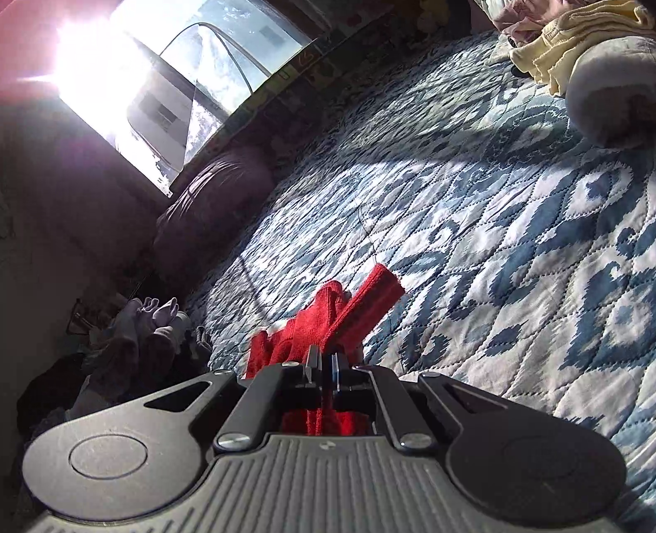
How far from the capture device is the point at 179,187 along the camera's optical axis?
1691 mm

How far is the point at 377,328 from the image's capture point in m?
0.298

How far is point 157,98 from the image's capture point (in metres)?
1.477

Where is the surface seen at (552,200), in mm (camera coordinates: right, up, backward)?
(208, 64, -227)

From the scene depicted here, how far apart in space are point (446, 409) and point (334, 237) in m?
0.454

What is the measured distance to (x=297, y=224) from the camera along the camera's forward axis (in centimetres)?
72.3

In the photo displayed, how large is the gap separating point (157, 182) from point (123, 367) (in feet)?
5.096

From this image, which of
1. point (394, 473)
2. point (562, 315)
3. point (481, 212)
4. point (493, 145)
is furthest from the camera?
point (493, 145)

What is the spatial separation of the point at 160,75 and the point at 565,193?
2053 millimetres

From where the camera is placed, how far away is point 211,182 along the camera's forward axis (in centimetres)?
127.4

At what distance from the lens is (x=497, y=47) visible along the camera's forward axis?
0.579 meters

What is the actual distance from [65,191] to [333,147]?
2.032 metres

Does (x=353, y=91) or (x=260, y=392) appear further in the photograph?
(x=353, y=91)

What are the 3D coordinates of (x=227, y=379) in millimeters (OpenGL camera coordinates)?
(-29, -33, -82)

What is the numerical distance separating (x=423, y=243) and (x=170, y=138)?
1788mm

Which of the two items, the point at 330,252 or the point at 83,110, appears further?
the point at 83,110

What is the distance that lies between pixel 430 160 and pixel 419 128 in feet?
0.621

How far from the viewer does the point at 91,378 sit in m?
0.476

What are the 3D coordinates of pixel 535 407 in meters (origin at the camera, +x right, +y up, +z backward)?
(0.127, -0.084, -0.143)

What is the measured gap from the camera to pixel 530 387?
0.504 ft

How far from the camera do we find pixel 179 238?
4.118ft

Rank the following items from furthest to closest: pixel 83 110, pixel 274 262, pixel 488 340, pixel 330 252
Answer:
pixel 83 110
pixel 274 262
pixel 330 252
pixel 488 340
